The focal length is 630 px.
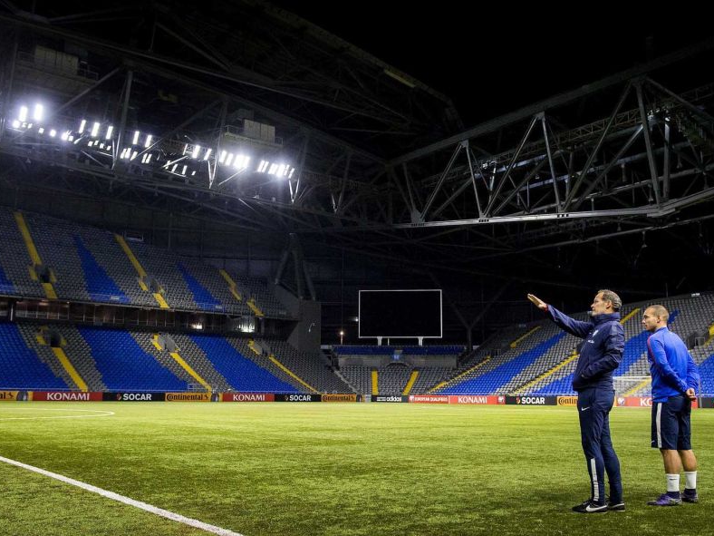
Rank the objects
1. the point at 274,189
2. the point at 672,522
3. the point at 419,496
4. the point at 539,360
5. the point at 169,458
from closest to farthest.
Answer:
the point at 672,522
the point at 419,496
the point at 169,458
the point at 274,189
the point at 539,360

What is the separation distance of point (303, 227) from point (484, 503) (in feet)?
151

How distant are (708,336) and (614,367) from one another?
138ft

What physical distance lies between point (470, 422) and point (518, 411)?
1172cm

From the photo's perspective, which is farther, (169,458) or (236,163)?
(236,163)

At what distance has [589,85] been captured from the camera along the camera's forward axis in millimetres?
27796

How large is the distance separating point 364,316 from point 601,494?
47.4m

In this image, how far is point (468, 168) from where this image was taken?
35.4 m

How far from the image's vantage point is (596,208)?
4040 cm

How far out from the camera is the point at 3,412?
838 inches

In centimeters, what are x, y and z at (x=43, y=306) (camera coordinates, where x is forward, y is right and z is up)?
(4394, -2198, -273)

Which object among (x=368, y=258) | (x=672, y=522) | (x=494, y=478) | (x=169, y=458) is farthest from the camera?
(x=368, y=258)

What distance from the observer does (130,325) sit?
4738 cm

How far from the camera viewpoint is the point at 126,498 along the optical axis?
5517 mm

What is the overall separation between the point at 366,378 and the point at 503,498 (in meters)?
48.1

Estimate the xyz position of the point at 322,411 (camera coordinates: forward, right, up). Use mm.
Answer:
(28326, -1574, -6456)

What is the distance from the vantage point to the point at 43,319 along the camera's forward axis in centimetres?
4369

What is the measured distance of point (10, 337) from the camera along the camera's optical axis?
40405 mm

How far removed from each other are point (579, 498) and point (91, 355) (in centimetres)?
4155

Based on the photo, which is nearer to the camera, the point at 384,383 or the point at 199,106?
the point at 199,106

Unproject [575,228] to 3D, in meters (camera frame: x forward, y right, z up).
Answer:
(40.24, 14.01, 2.56)

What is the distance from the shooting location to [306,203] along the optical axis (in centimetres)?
4303

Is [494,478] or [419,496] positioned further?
[494,478]
